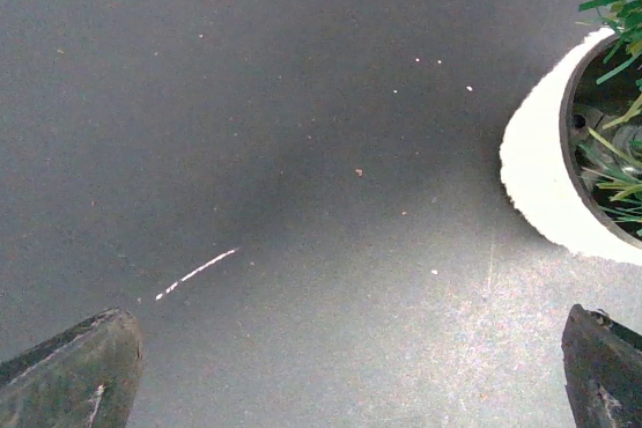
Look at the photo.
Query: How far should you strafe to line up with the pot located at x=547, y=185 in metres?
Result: Right by 0.081 m
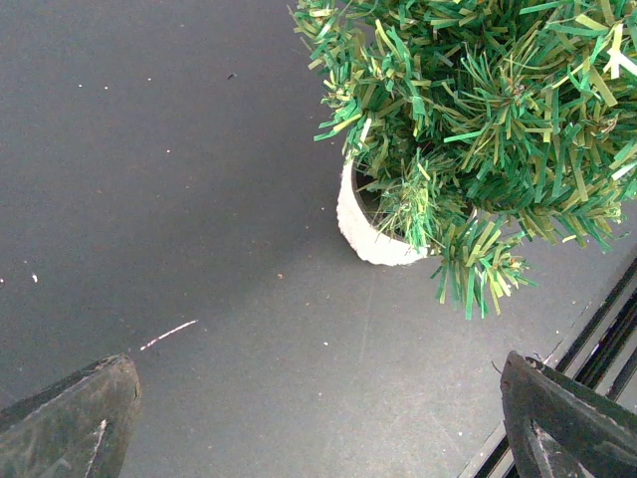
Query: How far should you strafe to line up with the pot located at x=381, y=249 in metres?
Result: Right by 0.042 m
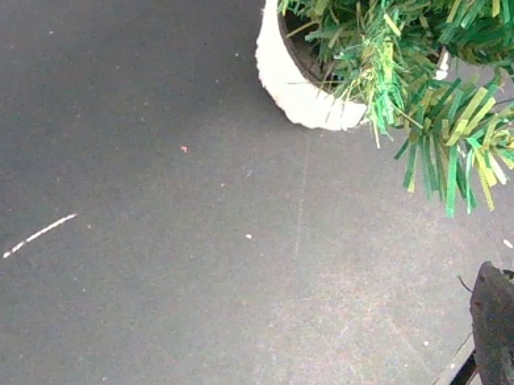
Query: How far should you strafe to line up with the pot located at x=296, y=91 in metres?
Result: Right by 0.032 m
